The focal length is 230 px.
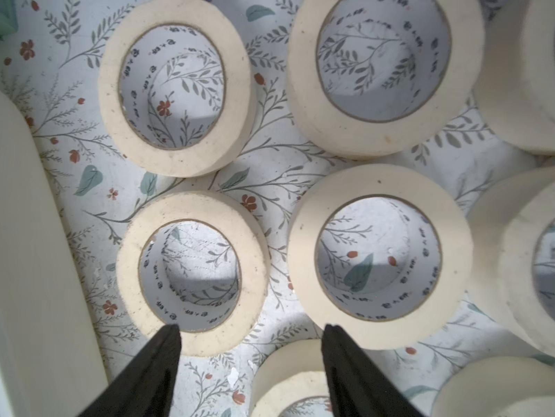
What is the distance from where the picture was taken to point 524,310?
0.545ft

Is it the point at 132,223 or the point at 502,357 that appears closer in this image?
the point at 132,223

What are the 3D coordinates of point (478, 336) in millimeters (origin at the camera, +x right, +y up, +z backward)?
(159, -95, -206)

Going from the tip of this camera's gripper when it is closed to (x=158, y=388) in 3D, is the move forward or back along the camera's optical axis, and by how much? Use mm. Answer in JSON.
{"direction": "back", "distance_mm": 21}

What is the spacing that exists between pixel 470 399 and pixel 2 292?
0.334 m

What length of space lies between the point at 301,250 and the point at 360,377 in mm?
98

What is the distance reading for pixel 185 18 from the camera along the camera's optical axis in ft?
0.505

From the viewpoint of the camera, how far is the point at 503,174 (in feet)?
0.639

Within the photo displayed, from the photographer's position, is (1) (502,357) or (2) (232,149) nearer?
(2) (232,149)

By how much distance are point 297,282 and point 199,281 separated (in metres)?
0.095

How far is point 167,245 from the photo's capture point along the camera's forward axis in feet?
0.671

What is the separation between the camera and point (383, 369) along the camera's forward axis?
21.1 centimetres

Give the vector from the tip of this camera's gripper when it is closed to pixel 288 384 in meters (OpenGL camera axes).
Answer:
(0.016, -0.072, -0.080)

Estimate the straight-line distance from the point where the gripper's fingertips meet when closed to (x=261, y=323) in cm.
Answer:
12.4

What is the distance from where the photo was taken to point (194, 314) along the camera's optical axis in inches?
7.63

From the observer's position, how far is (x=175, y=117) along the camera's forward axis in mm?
195

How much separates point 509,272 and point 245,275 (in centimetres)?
16.9

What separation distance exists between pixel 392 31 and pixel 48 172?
321 millimetres

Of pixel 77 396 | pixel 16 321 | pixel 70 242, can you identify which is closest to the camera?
pixel 16 321

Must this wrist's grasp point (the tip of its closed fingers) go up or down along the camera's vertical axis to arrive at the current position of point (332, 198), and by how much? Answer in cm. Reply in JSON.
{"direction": "up", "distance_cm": 5.5}

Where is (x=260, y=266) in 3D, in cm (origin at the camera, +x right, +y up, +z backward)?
(-1.3, -3.8, -16.7)

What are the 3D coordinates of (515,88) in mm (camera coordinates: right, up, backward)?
(146, 69, -160)

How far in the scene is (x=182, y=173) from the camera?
0.533 ft

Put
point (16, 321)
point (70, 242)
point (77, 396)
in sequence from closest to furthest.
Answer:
1. point (16, 321)
2. point (77, 396)
3. point (70, 242)

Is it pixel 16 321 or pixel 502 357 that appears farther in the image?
pixel 502 357

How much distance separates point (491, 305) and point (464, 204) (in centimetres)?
6.8

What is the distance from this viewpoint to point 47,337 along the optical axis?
0.158m
